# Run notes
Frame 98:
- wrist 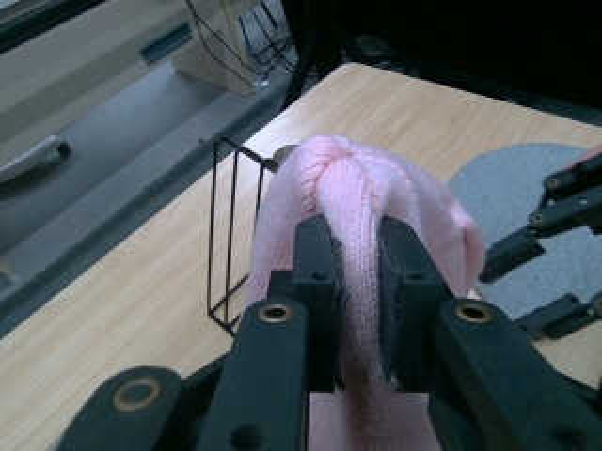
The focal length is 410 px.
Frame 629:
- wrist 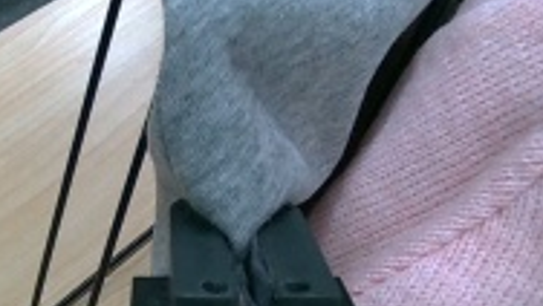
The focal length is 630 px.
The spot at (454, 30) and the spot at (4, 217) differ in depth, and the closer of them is the spot at (454, 30).
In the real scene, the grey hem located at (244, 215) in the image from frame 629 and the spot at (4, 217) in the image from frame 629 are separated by 24cm, point to point.
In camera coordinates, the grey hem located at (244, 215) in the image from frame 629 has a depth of 10cm.
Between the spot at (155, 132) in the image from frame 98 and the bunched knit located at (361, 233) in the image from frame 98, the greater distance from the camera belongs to the spot at (155, 132) in the image from frame 98.
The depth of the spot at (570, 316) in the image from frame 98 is 20cm.
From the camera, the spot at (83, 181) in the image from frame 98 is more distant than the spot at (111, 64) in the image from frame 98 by 29cm.
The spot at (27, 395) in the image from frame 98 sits 43cm from the camera.
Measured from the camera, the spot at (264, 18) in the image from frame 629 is 9cm away.
